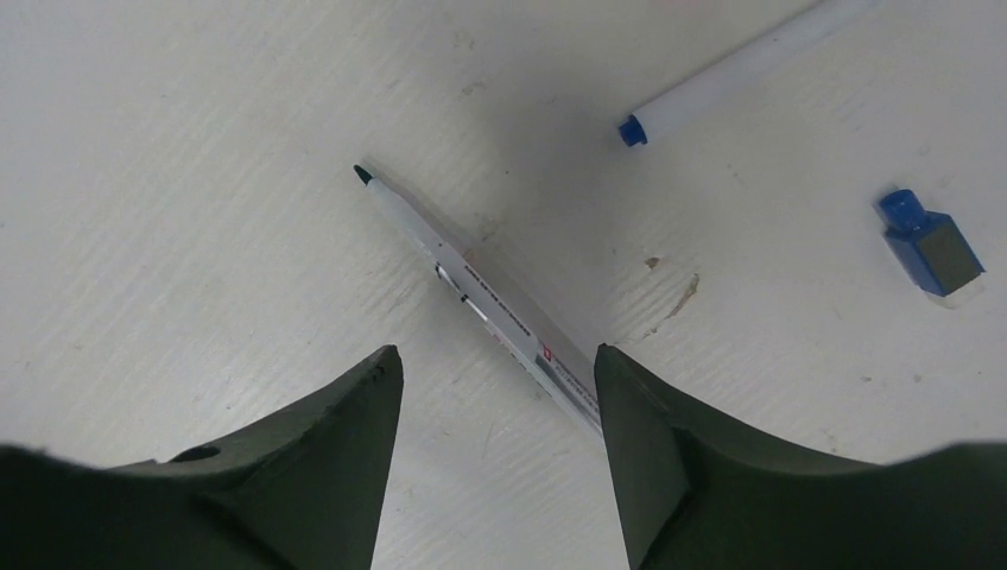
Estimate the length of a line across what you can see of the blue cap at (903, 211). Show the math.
True span: about 1.2 cm
Edge pixels: (893, 192), (913, 229)
Apparent span = sqrt((913 - 893)^2 + (229 - 192)^2) = 42 px
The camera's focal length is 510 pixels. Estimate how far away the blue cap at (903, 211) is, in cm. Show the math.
Distance = focal length * true span / apparent span = 510 * 1.2 / 42 = 14.6 cm
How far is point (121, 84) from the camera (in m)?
0.16
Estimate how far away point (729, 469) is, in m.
0.06
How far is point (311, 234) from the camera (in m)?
0.17
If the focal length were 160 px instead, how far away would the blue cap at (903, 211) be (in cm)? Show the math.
Distance = focal length * true span / apparent span = 160 * 1.2 / 42 = 4.6 cm
